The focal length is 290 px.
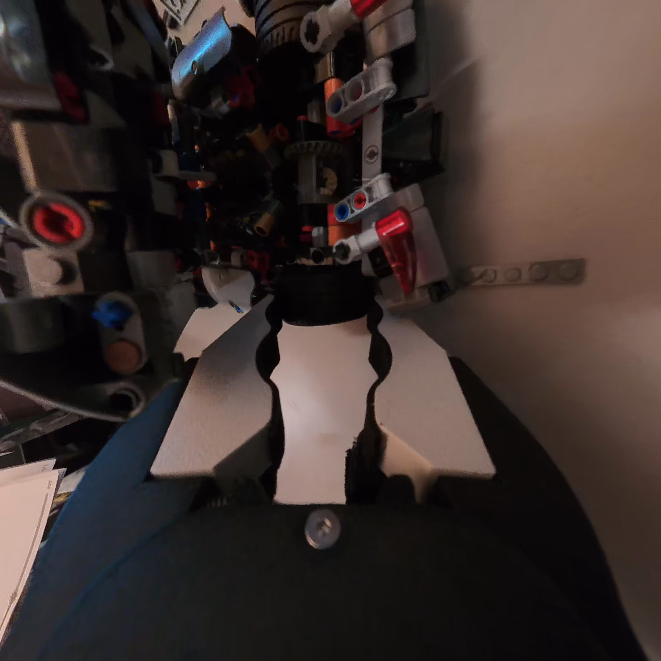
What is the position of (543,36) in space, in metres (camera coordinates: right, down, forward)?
(0.069, -0.095, 0.094)

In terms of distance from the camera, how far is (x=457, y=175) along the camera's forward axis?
117 millimetres

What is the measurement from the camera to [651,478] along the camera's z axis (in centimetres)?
10.7

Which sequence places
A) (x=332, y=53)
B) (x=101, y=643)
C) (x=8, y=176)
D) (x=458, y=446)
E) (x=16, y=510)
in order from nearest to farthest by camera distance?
(x=101, y=643) < (x=458, y=446) < (x=332, y=53) < (x=8, y=176) < (x=16, y=510)

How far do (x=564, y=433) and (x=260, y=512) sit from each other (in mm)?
125

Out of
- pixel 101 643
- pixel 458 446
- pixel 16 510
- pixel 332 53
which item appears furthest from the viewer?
pixel 16 510

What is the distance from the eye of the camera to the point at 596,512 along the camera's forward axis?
11.9 centimetres

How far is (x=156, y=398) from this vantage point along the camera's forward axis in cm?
7.7

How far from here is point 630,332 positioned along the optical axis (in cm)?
10.0

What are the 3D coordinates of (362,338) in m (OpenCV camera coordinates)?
(0.018, 0.004, 0.165)

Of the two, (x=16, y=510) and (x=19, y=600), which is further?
(x=16, y=510)

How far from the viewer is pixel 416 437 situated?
0.227 ft

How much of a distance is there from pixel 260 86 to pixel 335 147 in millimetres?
34

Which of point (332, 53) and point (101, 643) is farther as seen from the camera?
point (332, 53)

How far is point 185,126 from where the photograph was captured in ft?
0.34

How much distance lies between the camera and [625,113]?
0.289 ft

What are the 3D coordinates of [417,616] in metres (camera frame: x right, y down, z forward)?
(0.012, 0.039, 0.041)

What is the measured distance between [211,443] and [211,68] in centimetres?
11.5

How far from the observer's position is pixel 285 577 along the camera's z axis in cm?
4.4

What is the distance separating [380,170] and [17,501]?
0.30m

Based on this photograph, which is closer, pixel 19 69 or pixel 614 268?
pixel 19 69

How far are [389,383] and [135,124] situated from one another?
0.09m
